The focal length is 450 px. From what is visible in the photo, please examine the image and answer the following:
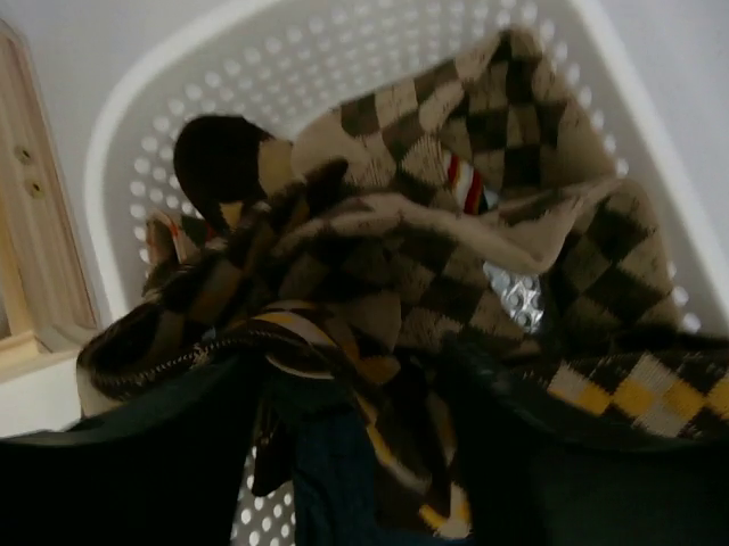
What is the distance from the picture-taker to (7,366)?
25.2 centimetres

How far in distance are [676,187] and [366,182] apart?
0.14 meters

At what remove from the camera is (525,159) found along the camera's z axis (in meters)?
0.24

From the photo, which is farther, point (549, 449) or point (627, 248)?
point (627, 248)

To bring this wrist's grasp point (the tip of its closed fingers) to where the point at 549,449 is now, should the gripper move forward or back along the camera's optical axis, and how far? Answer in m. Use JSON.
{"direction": "back", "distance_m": 0.081}

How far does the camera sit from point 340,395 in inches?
8.48

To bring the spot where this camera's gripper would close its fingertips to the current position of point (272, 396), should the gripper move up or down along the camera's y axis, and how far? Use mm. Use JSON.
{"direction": "down", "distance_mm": 38}

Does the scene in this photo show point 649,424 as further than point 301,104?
No

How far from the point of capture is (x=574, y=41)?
0.602 ft

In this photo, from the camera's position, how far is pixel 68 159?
31.1 cm

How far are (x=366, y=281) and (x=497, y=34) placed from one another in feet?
0.43

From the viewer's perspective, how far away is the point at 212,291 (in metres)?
0.15

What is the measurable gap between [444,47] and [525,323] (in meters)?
0.15

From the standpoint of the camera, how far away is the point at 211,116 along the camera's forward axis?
0.783ft

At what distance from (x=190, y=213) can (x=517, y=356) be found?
17.3cm

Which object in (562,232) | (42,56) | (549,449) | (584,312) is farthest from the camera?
(42,56)

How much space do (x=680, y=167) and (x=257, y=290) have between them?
17.0 cm

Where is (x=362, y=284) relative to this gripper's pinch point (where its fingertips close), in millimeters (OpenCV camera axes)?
(3, -16, 61)

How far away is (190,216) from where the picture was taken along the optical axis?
22.0 centimetres

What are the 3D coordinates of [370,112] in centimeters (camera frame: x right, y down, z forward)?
(0.3, -9.1, 24.4)

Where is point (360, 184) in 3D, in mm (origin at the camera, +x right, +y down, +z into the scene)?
(-2, -49, 237)

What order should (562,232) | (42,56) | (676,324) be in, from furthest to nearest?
(42,56) > (676,324) > (562,232)

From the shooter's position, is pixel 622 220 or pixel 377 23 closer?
pixel 622 220

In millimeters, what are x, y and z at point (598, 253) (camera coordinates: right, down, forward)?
(106, -11, 200)

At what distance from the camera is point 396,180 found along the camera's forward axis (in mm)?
233

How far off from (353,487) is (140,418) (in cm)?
17.0

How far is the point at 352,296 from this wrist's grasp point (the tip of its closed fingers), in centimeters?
5.9
